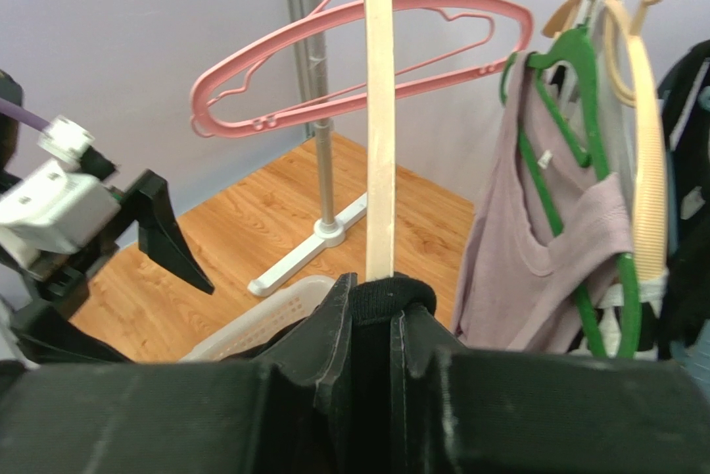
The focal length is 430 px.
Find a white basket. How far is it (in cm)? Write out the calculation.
Location: (289, 305)
Endpoints: (251, 309), (269, 339)
Size in the image = √((269 - 251)² + (339 - 309)²) = 35 px
Physical size ≈ 5.0 cm
Distance from the camera = focal length · physical size / size in the image = 430 · 5.0 / 35 = 61.4 cm
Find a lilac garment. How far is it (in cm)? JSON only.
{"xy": [523, 267], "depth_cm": 38.7}
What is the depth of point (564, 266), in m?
0.287
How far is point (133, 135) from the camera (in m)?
0.774
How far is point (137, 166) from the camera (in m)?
0.811
